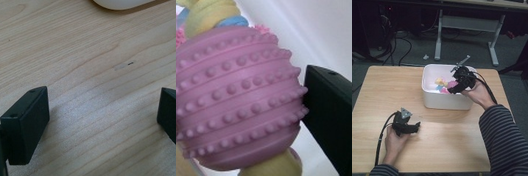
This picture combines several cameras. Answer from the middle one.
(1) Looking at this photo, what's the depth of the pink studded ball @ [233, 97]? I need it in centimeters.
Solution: 7.9 centimeters.
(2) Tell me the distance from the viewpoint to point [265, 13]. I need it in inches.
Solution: 11.2 inches.
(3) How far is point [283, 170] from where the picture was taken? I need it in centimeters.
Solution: 8.9 centimeters.
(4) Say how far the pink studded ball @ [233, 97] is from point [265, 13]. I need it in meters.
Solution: 0.224 meters.
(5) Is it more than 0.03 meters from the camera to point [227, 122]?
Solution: Yes.
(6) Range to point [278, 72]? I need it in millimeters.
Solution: 86 millimeters.
